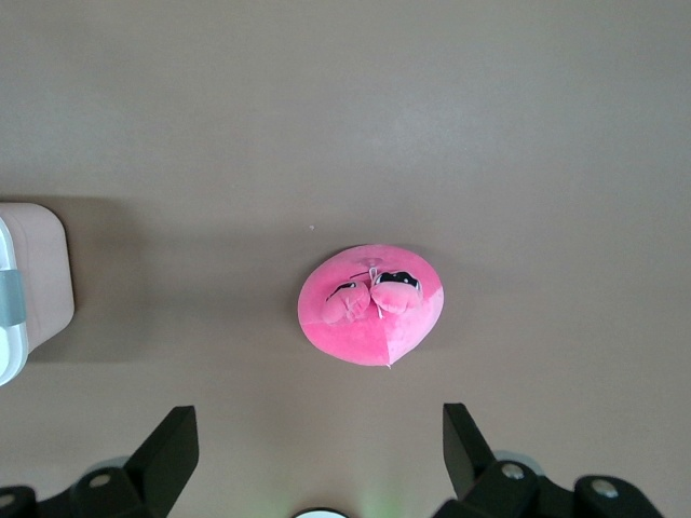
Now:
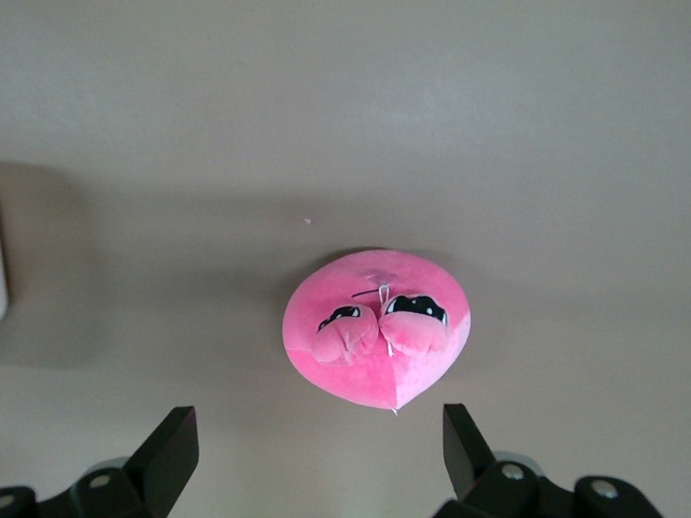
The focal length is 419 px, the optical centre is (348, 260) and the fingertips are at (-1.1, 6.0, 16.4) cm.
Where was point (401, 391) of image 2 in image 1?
[391, 346]
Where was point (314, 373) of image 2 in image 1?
[324, 340]
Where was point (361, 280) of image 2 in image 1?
[355, 265]
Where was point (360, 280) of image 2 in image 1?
[355, 265]
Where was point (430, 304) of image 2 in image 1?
[406, 276]
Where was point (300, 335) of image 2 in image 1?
[312, 311]
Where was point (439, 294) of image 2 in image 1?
[415, 272]
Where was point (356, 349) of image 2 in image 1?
[355, 309]
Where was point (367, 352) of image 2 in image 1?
[363, 315]
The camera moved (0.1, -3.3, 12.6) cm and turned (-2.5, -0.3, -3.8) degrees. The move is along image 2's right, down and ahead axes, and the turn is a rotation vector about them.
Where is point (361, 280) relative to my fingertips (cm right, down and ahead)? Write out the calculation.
Same point in image 1: (355, 265)
Lens distortion: small
With the camera's turn undone = (355, 265) rotated by (2.5, 0.3, 3.8) degrees = (357, 247)
Shift in y = 247 - 280 = -33 px
Pixels from centre = 247 - 260 = -13 px
Depth = (focal length · move down - pixels from centre · move ahead) / shift = (419 · (-3.3) - (-13) · 12.6) / (-33) = (-1382.7 - (-163.8)) / (-33) = -1218.9 / (-33) = 36.9 cm
Right of the camera = (x - centre x) · depth / focal length = (361 - 348) · 36.9 / 419 = 1.1 cm
Down from the camera = (y - centre y) · depth / focal length = (280 - 260) · 36.9 / 419 = 1.8 cm
From the fingertips = (right, down, depth) - fingertips = (1.1, 1.8, 36.9) - (-1.1, 6.0, 16.4) = (2.2, -4.2, 20.5) cm
Between the fingers? no
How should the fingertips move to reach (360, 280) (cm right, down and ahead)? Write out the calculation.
Same point in image 1: (355, 265)
Lens distortion: small
With the camera's turn undone = (355, 265) rotated by (2.5, 0.3, 3.8) degrees = (357, 247)
Shift in y = 247 - 280 = -33 px
Pixels from centre = 247 - 260 = -13 px
Depth = (focal length · move down - pixels from centre · move ahead) / shift = (419 · (-3.3) - (-13) · 12.6) / (-33) = (-1382.7 - (-163.8)) / (-33) = -1218.9 / (-33) = 36.9 cm
Right of the camera = (x - centre x) · depth / focal length = (360 - 348) · 36.9 / 419 = 1.1 cm
Down from the camera = (y - centre y) · depth / focal length = (280 - 260) · 36.9 / 419 = 1.8 cm
From the fingertips = (right, down, depth) - fingertips = (1.1, 1.8, 36.9) - (-1.1, 6.0, 16.4) = (2.2, -4.2, 20.5) cm
Between the fingers? no
